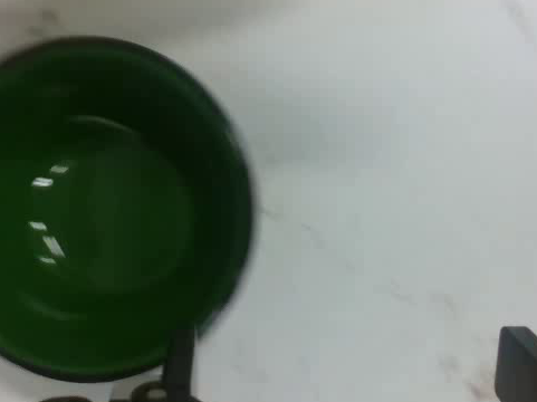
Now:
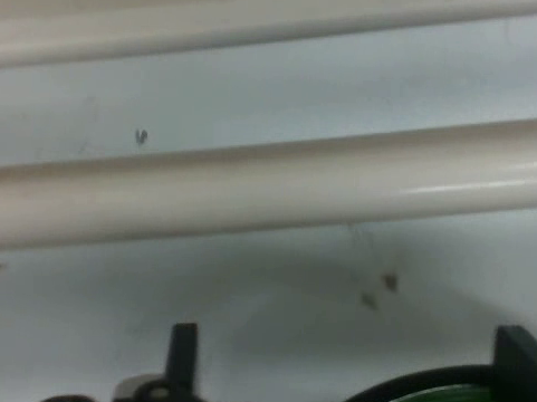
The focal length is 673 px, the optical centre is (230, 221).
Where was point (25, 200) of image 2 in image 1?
out of view
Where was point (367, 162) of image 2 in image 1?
out of view
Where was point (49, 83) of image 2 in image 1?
out of view
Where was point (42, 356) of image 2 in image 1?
out of view
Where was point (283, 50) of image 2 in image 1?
out of view
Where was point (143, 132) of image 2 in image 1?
out of view
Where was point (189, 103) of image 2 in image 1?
out of view
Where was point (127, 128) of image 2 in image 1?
out of view
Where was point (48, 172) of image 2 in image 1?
out of view
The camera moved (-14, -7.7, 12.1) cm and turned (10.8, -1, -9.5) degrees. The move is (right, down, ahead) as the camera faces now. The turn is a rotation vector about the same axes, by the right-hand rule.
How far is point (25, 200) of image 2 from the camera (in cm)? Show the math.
In image 1: out of view, so can't triangulate
Depth by eye ≈ 17.0 cm
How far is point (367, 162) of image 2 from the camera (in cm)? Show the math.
In image 1: out of view, so can't triangulate
Depth by eye ≈ 16.3 cm
